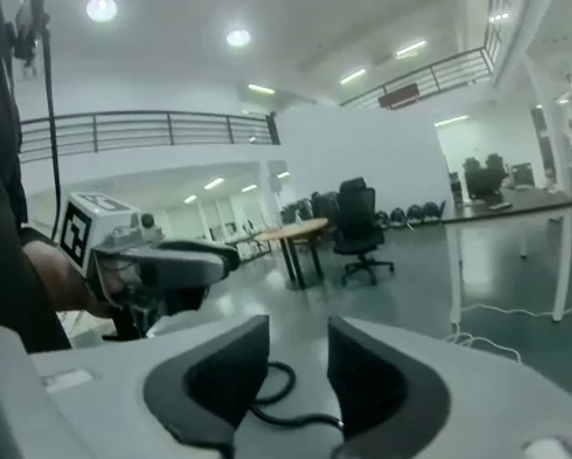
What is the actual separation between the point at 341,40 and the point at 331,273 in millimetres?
7182

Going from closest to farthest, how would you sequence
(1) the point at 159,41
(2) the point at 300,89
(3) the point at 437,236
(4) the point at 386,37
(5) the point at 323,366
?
(5) the point at 323,366, (3) the point at 437,236, (1) the point at 159,41, (4) the point at 386,37, (2) the point at 300,89

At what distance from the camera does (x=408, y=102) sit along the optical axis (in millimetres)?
4478

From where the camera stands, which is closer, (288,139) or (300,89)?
(288,139)

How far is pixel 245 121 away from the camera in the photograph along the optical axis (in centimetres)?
542.7

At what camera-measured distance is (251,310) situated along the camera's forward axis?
241.7cm

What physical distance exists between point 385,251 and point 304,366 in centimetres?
229.4

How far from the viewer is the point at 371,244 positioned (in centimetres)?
214.2

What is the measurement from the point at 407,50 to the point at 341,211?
7834 millimetres

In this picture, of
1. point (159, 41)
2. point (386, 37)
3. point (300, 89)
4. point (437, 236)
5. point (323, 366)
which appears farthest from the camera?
point (300, 89)

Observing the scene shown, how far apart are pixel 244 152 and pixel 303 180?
170.3 cm

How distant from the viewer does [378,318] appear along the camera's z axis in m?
1.577

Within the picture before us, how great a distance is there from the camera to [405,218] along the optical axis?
3.827m

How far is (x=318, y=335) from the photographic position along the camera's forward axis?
5.378ft

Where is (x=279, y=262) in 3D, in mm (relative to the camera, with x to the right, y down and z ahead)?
(-127, 669, 4177)

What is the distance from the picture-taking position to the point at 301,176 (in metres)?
5.416

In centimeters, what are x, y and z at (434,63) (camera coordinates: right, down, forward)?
(386.9, -431.0, 364.6)

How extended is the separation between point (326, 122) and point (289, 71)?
374.3 centimetres

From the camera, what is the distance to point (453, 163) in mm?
4813

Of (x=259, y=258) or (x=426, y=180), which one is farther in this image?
(x=259, y=258)

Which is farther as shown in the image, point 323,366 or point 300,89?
point 300,89

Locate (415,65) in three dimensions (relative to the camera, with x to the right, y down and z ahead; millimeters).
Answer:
(4885, -6220, 5594)

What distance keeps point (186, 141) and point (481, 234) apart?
582.7cm
